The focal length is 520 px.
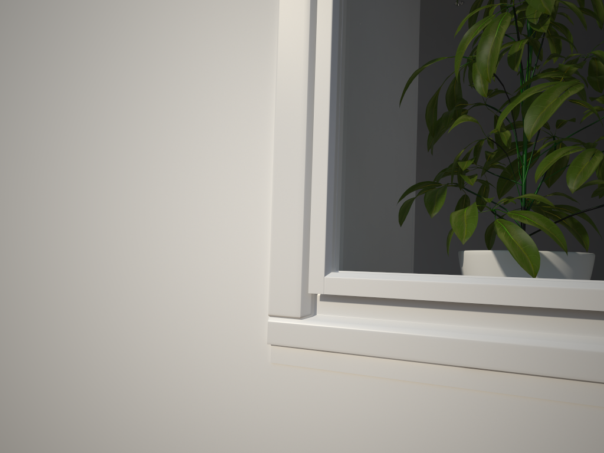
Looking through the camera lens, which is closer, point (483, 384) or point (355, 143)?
point (483, 384)

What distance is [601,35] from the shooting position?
3.63m

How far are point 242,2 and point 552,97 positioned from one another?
367 mm

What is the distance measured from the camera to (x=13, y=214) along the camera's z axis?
80cm

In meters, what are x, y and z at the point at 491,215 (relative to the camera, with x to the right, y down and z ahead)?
(1.91, -0.32, 5.26)

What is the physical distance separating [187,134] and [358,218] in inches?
14.4

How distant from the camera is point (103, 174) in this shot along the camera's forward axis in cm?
72

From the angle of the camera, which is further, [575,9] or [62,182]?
[62,182]

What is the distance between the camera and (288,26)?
59 centimetres

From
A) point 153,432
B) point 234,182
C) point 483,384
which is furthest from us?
point 153,432

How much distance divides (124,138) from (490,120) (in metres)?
5.21

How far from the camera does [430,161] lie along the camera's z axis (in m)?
5.57

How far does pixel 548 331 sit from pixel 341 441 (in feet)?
0.76

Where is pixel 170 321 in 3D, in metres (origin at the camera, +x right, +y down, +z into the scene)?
(-0.16, 0.09, 0.65)

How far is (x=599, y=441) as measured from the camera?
0.44m

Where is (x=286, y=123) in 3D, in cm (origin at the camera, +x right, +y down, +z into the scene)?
(-2, -14, 58)

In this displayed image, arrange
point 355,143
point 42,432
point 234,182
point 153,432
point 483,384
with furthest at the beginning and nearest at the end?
point 355,143 → point 42,432 → point 153,432 → point 234,182 → point 483,384

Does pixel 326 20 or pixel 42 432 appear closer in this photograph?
pixel 326 20

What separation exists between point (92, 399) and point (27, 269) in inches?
8.9

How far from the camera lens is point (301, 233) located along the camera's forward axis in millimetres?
568

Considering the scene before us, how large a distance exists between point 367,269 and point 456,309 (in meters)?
0.45

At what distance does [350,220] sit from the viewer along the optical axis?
0.88 m

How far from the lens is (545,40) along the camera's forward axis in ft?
12.3
